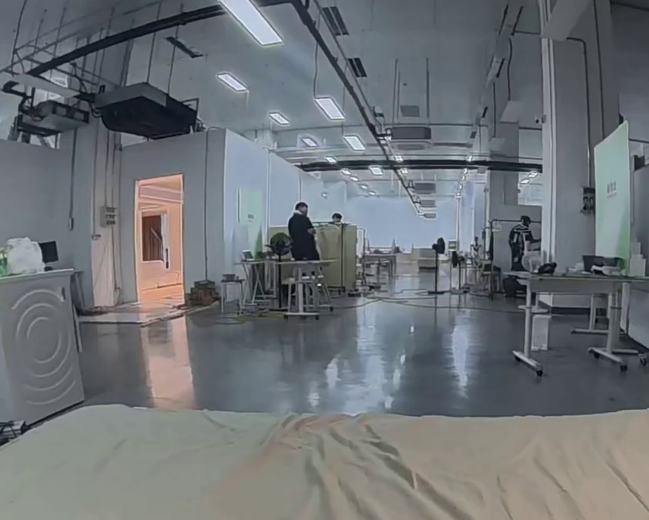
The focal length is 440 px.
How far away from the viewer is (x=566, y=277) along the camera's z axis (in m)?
2.867

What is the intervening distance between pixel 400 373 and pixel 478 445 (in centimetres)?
236.3

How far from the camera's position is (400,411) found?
7.680 ft

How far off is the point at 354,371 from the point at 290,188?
5226 millimetres

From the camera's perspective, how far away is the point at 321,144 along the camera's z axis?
25.987 feet

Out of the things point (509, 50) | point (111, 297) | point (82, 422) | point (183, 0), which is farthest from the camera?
point (111, 297)

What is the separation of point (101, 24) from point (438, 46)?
17.545 feet

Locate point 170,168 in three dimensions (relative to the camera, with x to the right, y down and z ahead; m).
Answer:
(-2.723, -1.653, 7.527)

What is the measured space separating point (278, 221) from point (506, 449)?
7272 mm

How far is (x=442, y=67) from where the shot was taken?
7.284m

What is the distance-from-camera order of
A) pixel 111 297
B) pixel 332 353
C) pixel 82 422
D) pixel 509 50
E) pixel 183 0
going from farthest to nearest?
pixel 111 297 → pixel 509 50 → pixel 183 0 → pixel 332 353 → pixel 82 422

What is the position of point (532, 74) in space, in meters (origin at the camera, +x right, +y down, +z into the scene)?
(3.198, -3.208, 6.350)

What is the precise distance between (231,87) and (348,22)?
89.48 inches

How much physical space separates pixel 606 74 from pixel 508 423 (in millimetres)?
6396

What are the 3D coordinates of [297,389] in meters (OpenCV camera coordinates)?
(-0.196, 0.855, 2.869)

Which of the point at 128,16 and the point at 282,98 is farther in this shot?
the point at 282,98

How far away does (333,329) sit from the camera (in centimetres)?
486.1

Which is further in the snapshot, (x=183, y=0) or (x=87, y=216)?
(x=87, y=216)

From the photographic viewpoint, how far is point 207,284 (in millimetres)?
7046

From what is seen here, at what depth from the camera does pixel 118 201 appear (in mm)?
7605

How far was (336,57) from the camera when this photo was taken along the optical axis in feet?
20.778

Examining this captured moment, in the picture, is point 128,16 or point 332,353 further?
point 128,16

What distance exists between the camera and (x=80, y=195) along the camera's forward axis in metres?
6.956
